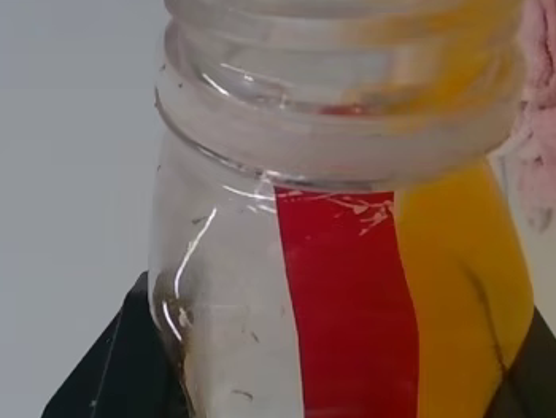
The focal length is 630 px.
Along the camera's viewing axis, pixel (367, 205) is 68 millimetres out.
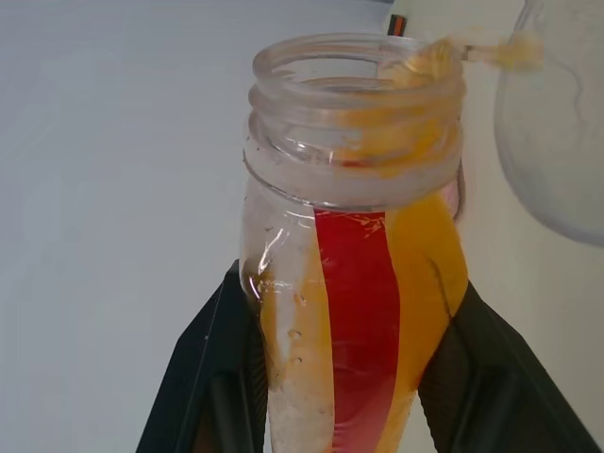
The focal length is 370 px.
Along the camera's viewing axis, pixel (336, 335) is 62 millimetres out.
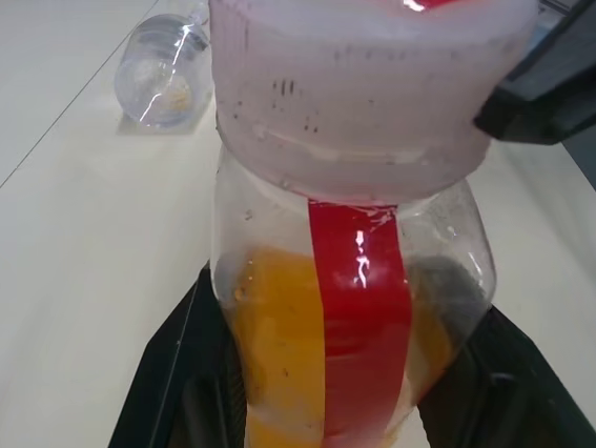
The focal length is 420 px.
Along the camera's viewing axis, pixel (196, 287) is 71 millimetres out.
